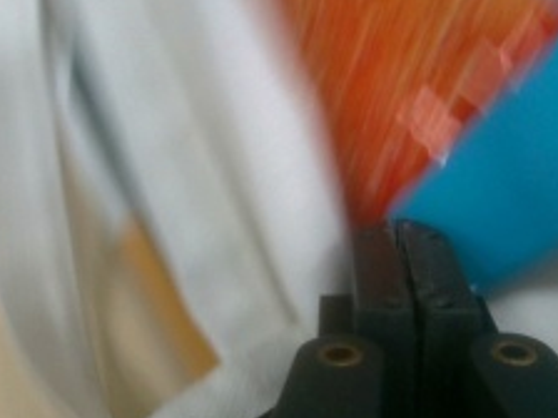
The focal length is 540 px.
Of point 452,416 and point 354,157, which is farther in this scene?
point 354,157

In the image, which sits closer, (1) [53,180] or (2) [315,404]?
(2) [315,404]

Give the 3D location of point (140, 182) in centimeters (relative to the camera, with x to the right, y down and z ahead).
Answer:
(-4.1, -0.8, 17.0)

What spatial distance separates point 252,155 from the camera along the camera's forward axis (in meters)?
0.15

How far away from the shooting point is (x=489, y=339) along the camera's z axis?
70 millimetres

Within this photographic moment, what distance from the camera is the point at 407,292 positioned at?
3.22 inches

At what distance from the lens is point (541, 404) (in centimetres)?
5.7

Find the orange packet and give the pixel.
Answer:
[402,43]

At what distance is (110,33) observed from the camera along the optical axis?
172 mm

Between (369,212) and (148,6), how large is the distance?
9.3 cm

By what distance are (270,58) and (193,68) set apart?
0.03 m

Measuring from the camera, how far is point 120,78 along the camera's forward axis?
0.17 m

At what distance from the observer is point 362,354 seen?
7.1 centimetres

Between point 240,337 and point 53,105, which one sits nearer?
point 240,337

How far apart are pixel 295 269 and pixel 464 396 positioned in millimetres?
74

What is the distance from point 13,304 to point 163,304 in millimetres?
54

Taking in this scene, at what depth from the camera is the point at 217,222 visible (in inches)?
6.36

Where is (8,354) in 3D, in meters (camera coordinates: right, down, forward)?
(-0.088, 0.048, 0.186)
